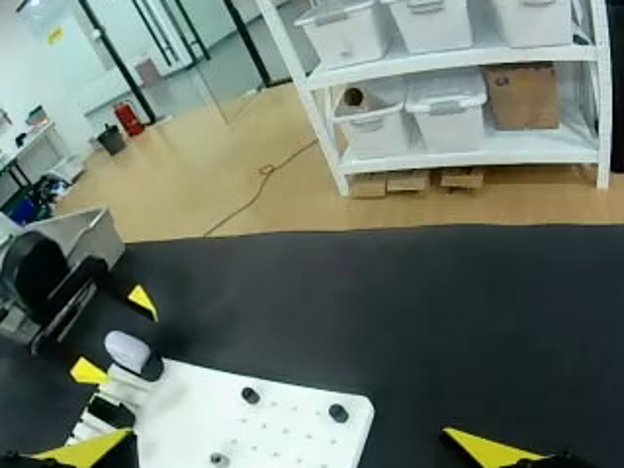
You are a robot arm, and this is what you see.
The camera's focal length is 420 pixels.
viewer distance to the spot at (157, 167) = 314.3 cm
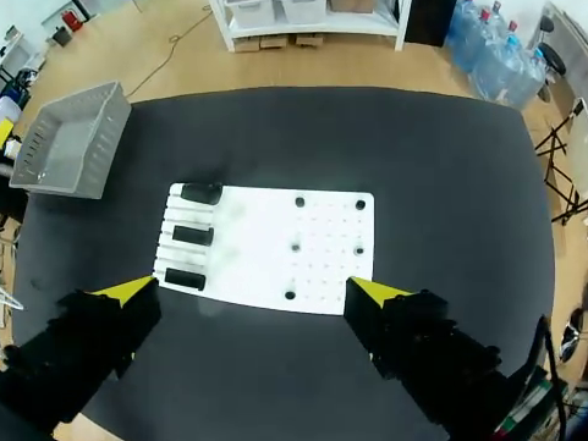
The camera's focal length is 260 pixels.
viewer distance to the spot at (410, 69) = 127.4 cm
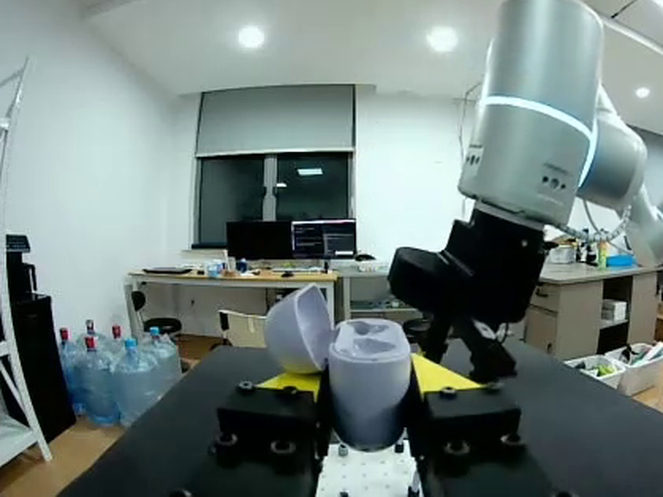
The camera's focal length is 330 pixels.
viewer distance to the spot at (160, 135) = 273.9 cm
